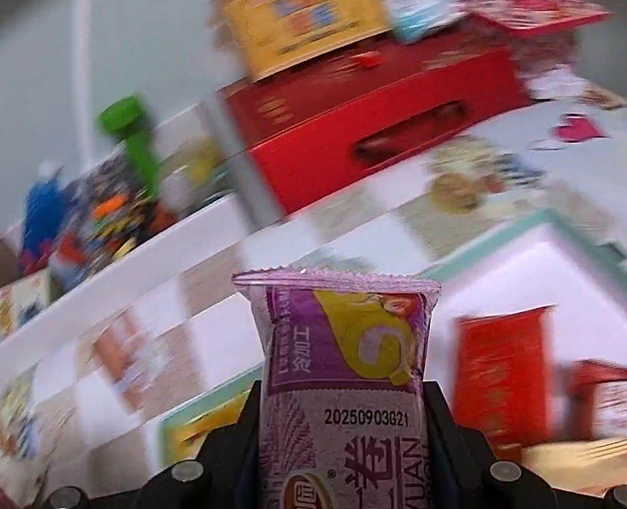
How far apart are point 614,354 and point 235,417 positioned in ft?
0.722

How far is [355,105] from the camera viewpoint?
0.417m

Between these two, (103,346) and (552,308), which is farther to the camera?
(103,346)

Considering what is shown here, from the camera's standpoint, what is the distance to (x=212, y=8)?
516 millimetres

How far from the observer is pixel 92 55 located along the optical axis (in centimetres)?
49.5

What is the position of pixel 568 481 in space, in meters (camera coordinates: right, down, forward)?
(0.090, 0.080, 0.113)

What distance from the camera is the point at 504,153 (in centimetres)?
33.4

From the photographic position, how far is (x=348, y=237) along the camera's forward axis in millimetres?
328

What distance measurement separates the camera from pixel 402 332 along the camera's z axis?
0.318 feet

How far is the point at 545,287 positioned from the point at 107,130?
0.551m

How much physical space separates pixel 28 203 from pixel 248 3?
411mm

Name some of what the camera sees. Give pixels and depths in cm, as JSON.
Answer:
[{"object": "purple Swiss-roll pack", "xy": [346, 450], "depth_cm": 8.1}]

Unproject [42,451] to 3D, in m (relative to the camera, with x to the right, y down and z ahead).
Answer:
(-0.240, 0.165, 0.281)

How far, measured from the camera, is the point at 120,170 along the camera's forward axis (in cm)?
54.8

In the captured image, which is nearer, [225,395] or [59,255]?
[225,395]

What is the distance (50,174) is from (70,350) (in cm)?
29.0

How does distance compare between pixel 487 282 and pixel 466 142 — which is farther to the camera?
pixel 466 142

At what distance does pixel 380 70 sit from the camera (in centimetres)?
45.5
